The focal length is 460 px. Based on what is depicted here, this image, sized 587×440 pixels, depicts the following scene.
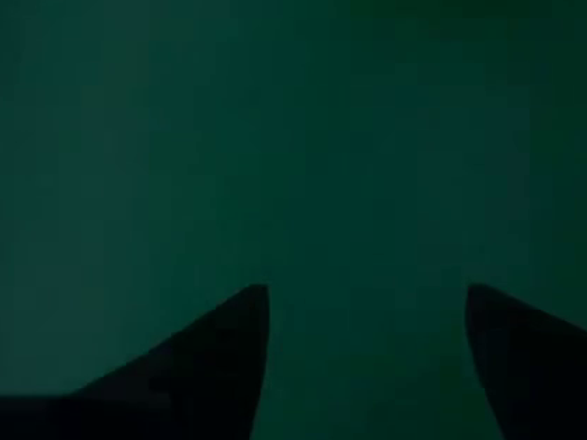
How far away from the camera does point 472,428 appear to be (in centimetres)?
18.0

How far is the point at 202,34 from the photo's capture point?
0.296 metres

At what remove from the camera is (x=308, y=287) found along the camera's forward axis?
0.222 meters

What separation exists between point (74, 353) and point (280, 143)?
0.160m

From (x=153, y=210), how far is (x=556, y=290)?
21.2cm

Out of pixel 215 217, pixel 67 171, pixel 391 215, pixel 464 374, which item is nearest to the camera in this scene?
pixel 464 374

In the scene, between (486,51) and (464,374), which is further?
(486,51)

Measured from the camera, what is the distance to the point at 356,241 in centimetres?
22.1

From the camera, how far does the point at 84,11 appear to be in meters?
0.339

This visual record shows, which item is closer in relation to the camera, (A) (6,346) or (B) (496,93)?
(B) (496,93)

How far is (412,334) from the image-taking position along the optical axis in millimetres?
199

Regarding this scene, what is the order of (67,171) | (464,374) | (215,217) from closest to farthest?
(464,374)
(215,217)
(67,171)

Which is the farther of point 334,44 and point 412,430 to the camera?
point 334,44

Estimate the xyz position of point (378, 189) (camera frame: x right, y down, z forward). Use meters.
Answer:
(0.043, -0.015, 0.226)

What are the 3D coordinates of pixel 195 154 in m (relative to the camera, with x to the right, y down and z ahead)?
(-0.056, -0.038, 0.269)

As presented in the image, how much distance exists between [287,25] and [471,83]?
0.380 ft

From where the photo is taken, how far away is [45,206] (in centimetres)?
29.4

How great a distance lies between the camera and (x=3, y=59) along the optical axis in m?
0.352

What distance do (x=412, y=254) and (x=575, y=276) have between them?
7.0cm

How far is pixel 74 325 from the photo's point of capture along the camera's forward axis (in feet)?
0.852

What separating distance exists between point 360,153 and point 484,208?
0.068 meters

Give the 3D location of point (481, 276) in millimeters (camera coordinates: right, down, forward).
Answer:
(84, 26, 197)

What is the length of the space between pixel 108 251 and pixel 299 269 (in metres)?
0.116
